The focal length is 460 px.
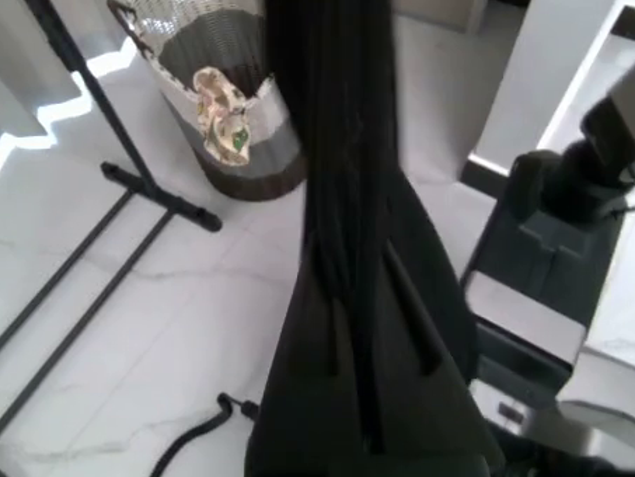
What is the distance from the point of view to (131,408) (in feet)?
3.181

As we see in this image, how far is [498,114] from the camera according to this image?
101.1 centimetres

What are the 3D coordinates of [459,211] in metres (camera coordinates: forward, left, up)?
(1.187, -0.364, 0.069)

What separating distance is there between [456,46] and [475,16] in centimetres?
10.7

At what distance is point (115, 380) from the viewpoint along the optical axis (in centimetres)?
100.1

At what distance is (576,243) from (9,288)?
1232 mm

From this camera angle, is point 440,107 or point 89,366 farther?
point 440,107

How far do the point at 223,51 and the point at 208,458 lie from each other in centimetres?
100.8

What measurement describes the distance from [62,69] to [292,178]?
80.4 cm

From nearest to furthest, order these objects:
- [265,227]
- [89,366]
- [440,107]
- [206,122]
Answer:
[206,122], [89,366], [265,227], [440,107]

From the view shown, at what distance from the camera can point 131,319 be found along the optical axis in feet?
3.518

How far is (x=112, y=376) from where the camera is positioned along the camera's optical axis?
1.005m

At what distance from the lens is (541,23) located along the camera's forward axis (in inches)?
32.37

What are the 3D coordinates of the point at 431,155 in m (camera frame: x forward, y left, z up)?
(1.278, -0.314, 0.230)

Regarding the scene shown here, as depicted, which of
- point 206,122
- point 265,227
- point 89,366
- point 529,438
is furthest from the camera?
point 265,227

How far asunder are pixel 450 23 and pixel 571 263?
1.232 meters

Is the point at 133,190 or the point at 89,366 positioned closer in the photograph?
the point at 89,366

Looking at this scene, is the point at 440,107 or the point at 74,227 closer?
the point at 74,227

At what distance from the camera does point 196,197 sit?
4.065 ft

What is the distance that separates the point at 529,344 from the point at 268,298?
690 mm

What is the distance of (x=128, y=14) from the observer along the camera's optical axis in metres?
0.894

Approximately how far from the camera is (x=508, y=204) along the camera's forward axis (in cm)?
58.9

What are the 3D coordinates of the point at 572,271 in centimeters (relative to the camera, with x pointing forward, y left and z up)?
(53.7, -29.7, -3.9)
